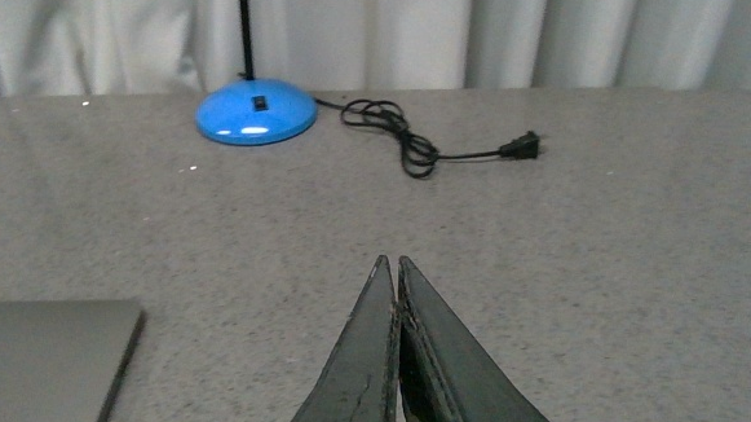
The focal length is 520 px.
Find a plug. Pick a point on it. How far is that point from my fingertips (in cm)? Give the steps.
Where the fingertips would meet: pixel (377, 268), depth ≈ 10.0 cm
Plug: pixel (522, 146), depth ≈ 52.2 cm
Ahead = object depth − fingertip depth = 52.2 − 10.0 = 42.2 cm
Right of the fingertips ≈ 18.0 cm
Down from the fingertips ≈ -2.8 cm
Straight-line distance = √(ahead² + right² + down²) = √(42.2² + 18.0² + (-2.8)²) = 46.0 cm
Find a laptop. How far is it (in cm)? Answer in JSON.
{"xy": [22, 376], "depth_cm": 30.8}
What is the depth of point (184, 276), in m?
0.39
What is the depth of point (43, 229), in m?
0.44
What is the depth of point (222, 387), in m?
0.31
